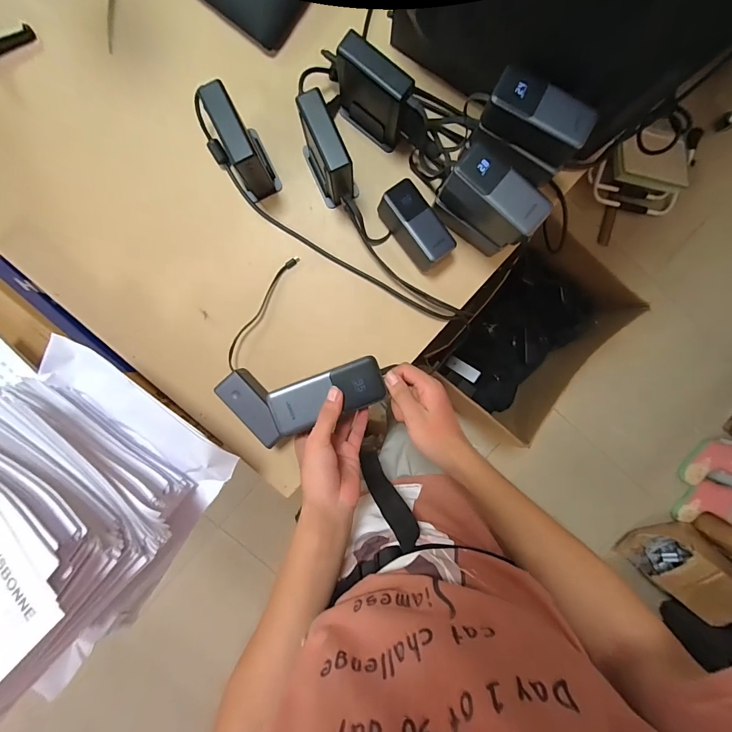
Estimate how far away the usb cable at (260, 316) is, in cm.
58.7
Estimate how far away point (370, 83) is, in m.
0.504
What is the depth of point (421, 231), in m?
0.544
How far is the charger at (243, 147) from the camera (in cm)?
52.6
